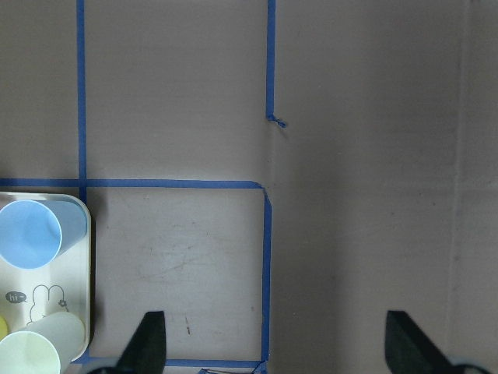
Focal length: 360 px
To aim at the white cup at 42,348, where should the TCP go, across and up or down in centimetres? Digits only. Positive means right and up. [-28.3, -18.1]
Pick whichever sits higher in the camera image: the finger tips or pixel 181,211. pixel 181,211
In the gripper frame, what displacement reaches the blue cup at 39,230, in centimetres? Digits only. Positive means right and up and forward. [-28.1, -2.8, 29.0]
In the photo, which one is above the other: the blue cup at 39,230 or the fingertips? the blue cup at 39,230
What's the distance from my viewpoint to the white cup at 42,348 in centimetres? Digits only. 46.2
